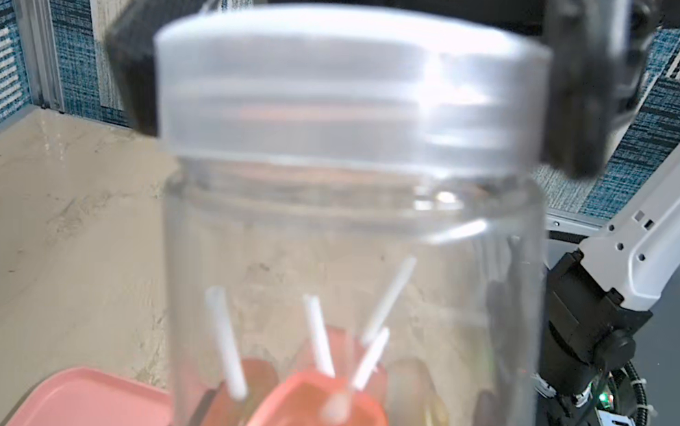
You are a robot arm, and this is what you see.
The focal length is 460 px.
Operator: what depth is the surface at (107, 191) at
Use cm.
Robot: 60.6 cm
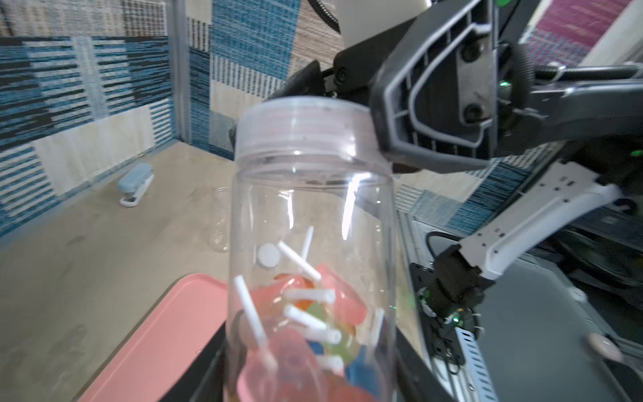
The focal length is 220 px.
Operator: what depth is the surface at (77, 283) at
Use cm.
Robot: 33.6 cm
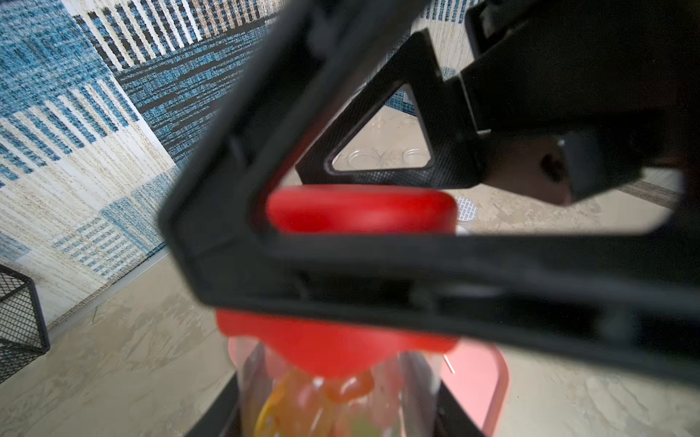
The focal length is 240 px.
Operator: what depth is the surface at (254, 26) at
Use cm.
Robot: 42.7 cm
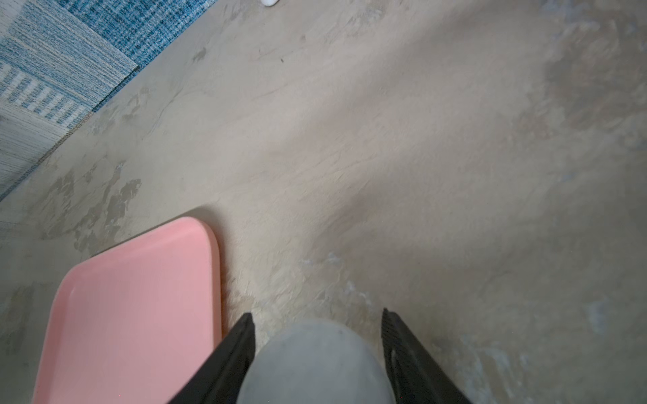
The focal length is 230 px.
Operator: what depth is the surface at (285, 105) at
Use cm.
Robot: 19.0 cm
